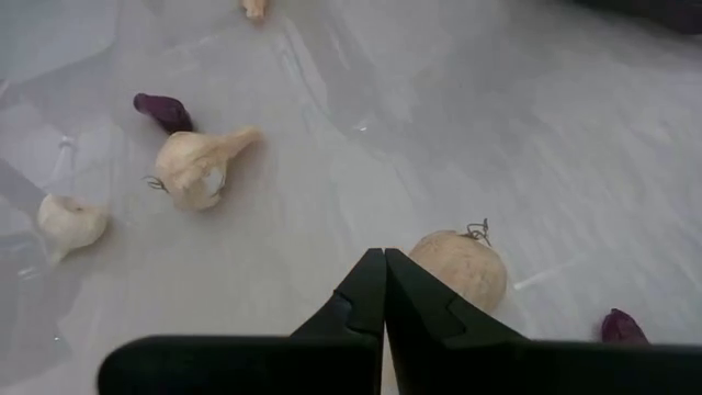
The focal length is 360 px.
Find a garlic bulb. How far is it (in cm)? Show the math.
Pixel: (71, 221)
Edges: (56, 195), (84, 245)
Span in the image = sqrt((84 - 56)^2 + (245 - 195)^2) = 57 px
Physical span: about 3.3 cm
Distance = focal length * physical span / span in the image = 360 * 3.3 / 57 = 20.8 cm
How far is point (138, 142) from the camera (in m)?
0.265
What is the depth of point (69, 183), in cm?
25.8
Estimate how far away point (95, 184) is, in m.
0.252
